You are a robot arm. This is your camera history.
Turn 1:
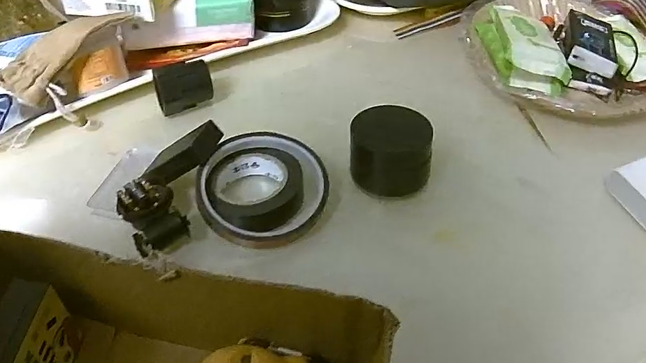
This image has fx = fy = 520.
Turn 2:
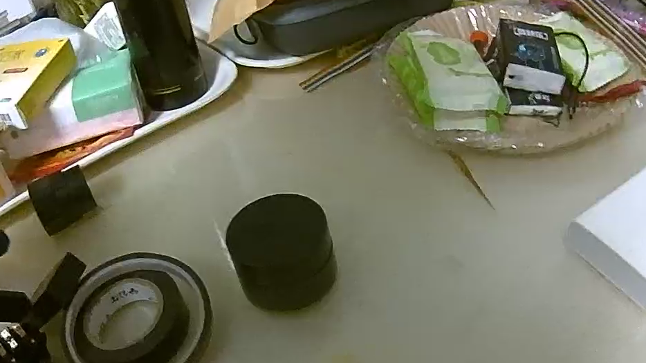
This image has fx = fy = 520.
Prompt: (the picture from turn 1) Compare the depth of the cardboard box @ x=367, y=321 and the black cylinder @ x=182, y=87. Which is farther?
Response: My answer is the black cylinder.

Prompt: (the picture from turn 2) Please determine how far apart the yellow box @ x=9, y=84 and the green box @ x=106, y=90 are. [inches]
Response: Straight line: 3.5 in.

